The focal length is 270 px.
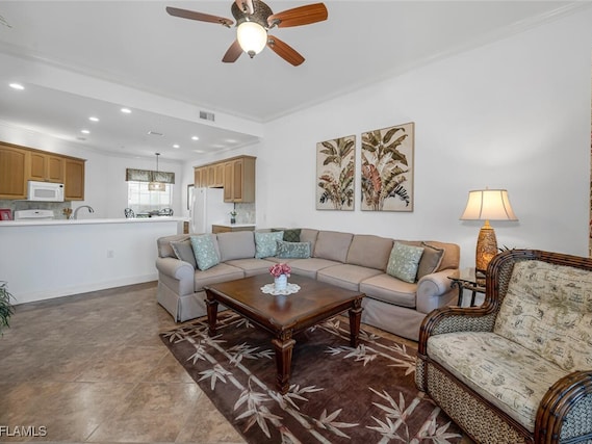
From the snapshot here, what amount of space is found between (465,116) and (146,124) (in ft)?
15.7

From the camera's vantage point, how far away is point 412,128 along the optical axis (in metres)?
3.31

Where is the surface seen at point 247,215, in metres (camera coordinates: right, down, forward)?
(-1.13, -0.15, 6.35)

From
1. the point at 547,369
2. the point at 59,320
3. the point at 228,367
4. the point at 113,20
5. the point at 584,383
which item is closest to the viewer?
the point at 584,383

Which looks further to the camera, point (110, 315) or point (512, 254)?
point (110, 315)

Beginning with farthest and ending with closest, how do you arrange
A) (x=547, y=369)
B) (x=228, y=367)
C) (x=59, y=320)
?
(x=59, y=320) > (x=228, y=367) > (x=547, y=369)

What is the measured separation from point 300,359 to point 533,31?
372 centimetres

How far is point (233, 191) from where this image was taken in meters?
5.95

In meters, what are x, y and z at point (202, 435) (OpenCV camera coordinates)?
(-0.53, 1.21, 1.55)

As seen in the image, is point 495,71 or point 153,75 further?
point 153,75

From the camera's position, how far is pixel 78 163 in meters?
6.41

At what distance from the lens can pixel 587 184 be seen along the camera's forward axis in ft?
7.17

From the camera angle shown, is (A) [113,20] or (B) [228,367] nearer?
(B) [228,367]

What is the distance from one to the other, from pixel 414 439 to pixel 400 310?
1271mm

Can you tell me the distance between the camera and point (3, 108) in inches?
163

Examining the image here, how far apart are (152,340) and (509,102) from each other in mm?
4244

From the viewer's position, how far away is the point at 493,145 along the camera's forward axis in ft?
8.86

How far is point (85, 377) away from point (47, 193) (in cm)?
521

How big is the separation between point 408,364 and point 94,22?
420 cm

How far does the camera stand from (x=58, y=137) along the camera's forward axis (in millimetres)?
5924

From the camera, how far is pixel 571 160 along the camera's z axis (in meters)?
2.26

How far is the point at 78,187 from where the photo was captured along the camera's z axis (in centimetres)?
640

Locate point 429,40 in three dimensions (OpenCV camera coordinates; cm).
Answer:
(142, -193, 276)
